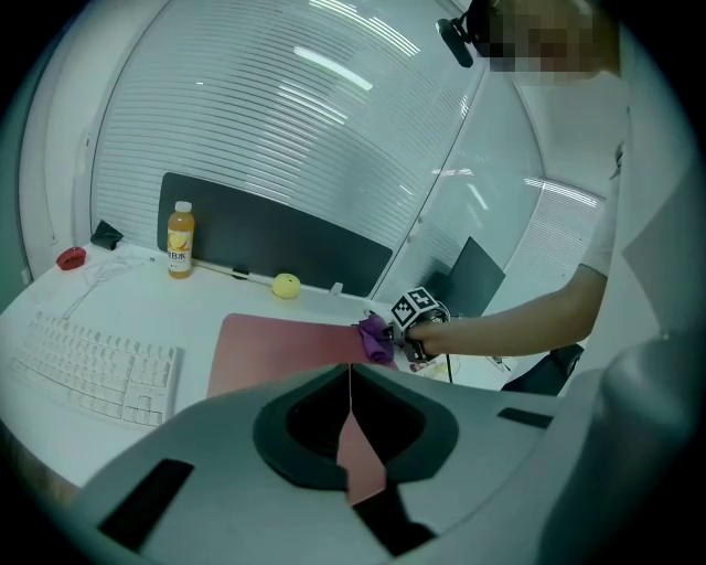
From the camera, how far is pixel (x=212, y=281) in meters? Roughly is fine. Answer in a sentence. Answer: Relative to the camera, pixel (x=212, y=281) sits at a depth of 0.39 m.
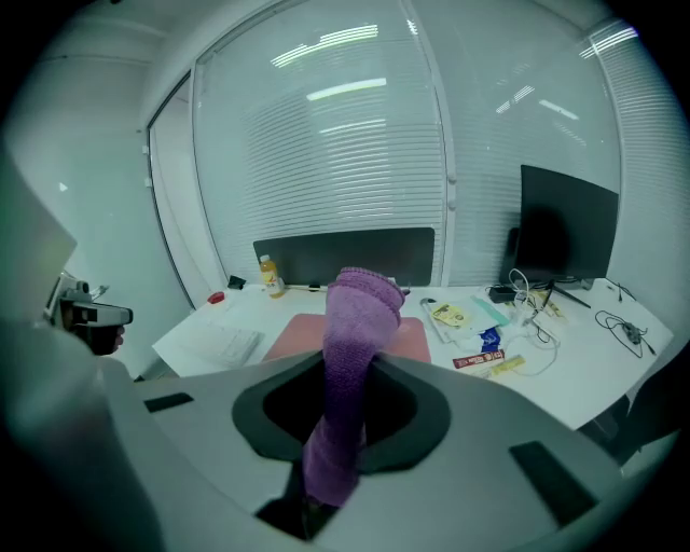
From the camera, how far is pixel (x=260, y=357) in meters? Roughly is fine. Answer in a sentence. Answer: Relative to the camera, pixel (x=260, y=357) sits at a depth of 0.41 m.
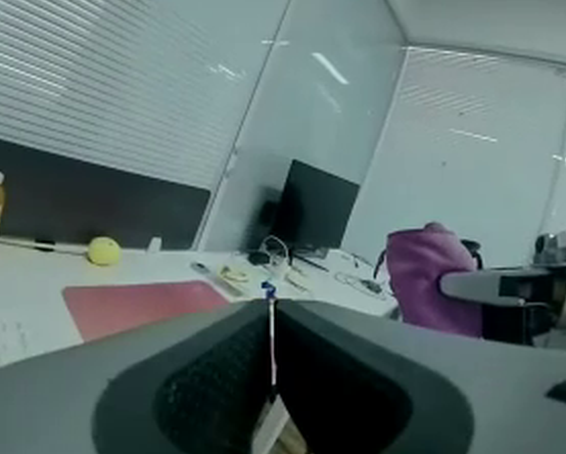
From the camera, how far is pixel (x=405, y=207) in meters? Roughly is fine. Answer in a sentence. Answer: Relative to the camera, pixel (x=405, y=207) sits at a depth of 1.96 m.
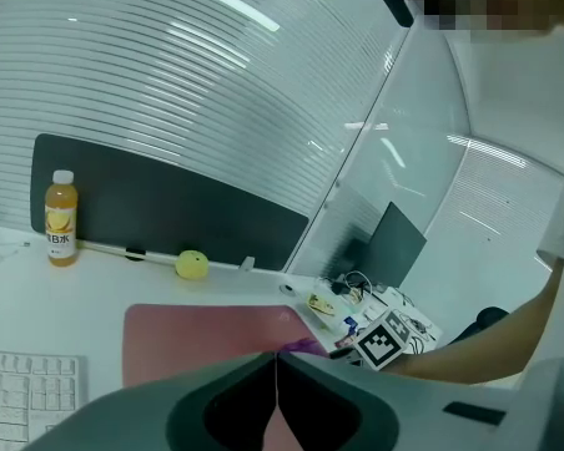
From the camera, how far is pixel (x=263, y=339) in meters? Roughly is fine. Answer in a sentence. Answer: Relative to the camera, pixel (x=263, y=339) sits at a depth of 0.36 m.
